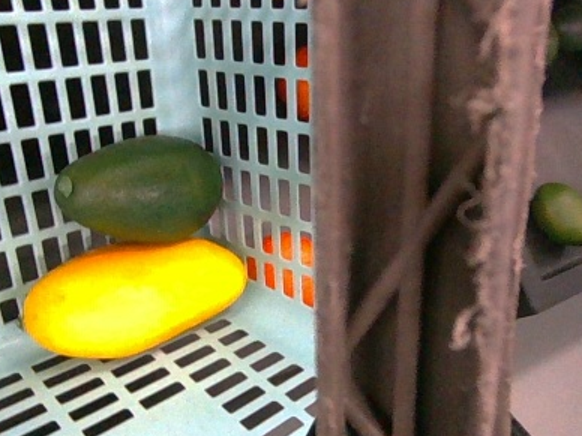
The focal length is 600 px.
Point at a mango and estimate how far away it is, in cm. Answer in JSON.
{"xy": [131, 295], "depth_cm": 29.4}
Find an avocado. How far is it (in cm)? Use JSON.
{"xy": [140, 186], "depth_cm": 29.4}
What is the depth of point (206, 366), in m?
0.30
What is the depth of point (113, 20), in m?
0.31
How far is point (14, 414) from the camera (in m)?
0.27
